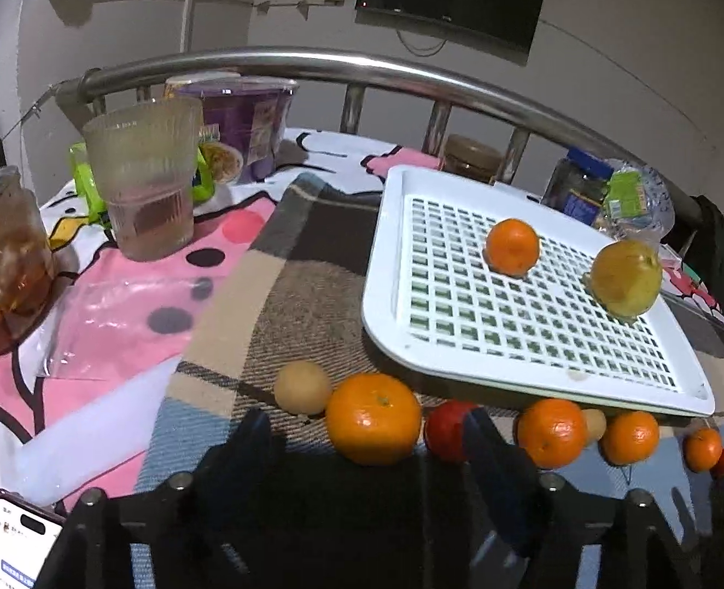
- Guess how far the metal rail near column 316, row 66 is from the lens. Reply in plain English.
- The metal rail near column 316, row 66 is at a depth of 44.4 centimetres.
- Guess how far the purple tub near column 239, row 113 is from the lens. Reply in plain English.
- The purple tub near column 239, row 113 is at a depth of 26.6 centimetres.
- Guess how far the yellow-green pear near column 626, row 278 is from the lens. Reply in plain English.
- The yellow-green pear near column 626, row 278 is at a depth of 21.9 centimetres.
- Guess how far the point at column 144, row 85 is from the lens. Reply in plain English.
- The point at column 144, row 85 is at a depth of 44.7 centimetres.
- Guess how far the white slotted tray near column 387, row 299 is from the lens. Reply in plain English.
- The white slotted tray near column 387, row 299 is at a depth of 16.8 centimetres.
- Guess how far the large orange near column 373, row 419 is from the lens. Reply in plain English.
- The large orange near column 373, row 419 is at a depth of 12.3 centimetres.
